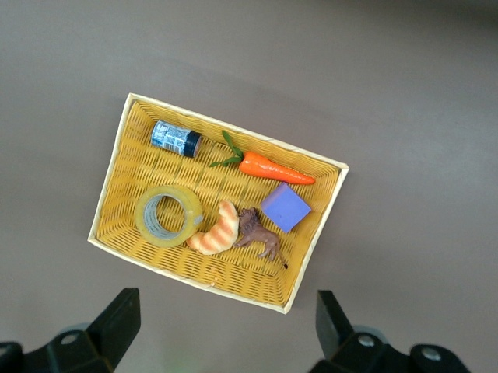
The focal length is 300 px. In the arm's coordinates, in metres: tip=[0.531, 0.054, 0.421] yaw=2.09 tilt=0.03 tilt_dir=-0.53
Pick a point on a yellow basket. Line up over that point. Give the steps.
Yellow basket: pixel (234, 273)
Spot straight below the gripper: (248, 190)
Gap right in the image ≈ -0.028 m
Gap up in the image ≈ -0.159 m
Image right, in the arm's axes = (cos(yaw), sin(yaw)) = (cos(2.09), sin(2.09)) = (-0.496, 0.868)
Image up, in the arm's axes = (-sin(yaw), cos(yaw)) = (-0.868, -0.496)
Move = gap right × image right + gap up × image up = -0.028 × (-0.496, 0.868) + (-0.159) × (-0.868, -0.496) = (0.152, 0.055) m
New position = tip + move = (0.531, 0.054) + (0.152, 0.055) = (0.683, 0.109) m
Distance to move = √(0.152² + 0.055²) = 0.162 m
Lined up before the move (within 0.02 m)? 0.162 ≥ 0.02, so no
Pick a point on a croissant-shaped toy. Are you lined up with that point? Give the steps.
Croissant-shaped toy: pixel (220, 238)
Spot straight below the gripper: (248, 190)
Gap right in the image ≈ -0.051 m
Gap up in the image ≈ -0.086 m
Image right, in the arm's axes = (cos(yaw), sin(yaw)) = (cos(2.09), sin(2.09)) = (-0.496, 0.868)
Image up, in the arm's axes = (-sin(yaw), cos(yaw)) = (-0.868, -0.496)
Move = gap right × image right + gap up × image up = -0.051 × (-0.496, 0.868) + (-0.086) × (-0.868, -0.496) = (0.100, -0.002) m
New position = tip + move = (0.531, 0.054) + (0.100, -0.002) = (0.631, 0.052) m
Distance to move = √(0.100² + (-0.002)²) = 0.100 m
Lined up (within 0.02 m)? 0.100 ≥ 0.02, so no
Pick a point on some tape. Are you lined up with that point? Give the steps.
Tape: pixel (149, 227)
Spot straight below the gripper: (248, 190)
Gap right in the image ≈ -0.178 m
Gap up in the image ≈ -0.060 m
Image right, in the arm's axes = (cos(yaw), sin(yaw)) = (cos(2.09), sin(2.09)) = (-0.496, 0.868)
Image up, in the arm's axes = (-sin(yaw), cos(yaw)) = (-0.868, -0.496)
Move = gap right × image right + gap up × image up = -0.178 × (-0.496, 0.868) + (-0.060) × (-0.868, -0.496) = (0.140, -0.125) m
New position = tip + move = (0.531, 0.054) + (0.140, -0.125) = (0.671, -0.071) m
Distance to move = √(0.140² + (-0.125)²) = 0.188 m
Lined up (within 0.02 m)? 0.188 ≥ 0.02, so no
